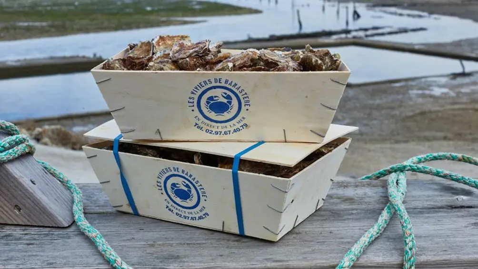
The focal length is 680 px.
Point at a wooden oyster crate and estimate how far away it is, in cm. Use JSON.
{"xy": [219, 180], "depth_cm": 93.7}
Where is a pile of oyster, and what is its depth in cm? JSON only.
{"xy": [216, 57], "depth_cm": 98.0}
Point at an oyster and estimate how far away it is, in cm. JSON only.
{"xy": [241, 61], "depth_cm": 94.5}
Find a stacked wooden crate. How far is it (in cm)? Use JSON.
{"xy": [221, 145], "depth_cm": 94.7}
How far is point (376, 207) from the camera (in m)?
1.061
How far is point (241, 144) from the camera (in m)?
0.946
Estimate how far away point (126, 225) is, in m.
1.011
